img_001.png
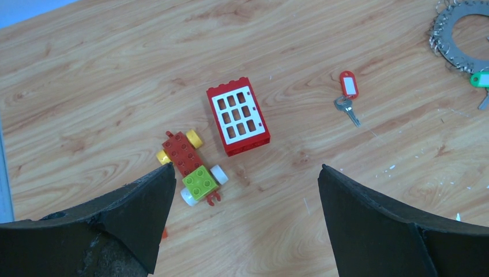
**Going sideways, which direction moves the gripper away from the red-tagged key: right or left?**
left

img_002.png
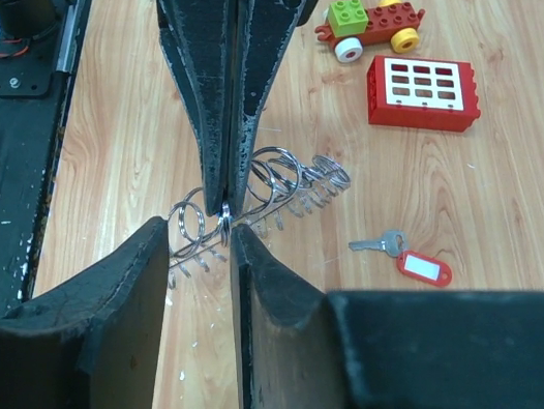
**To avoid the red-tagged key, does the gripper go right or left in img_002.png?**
left

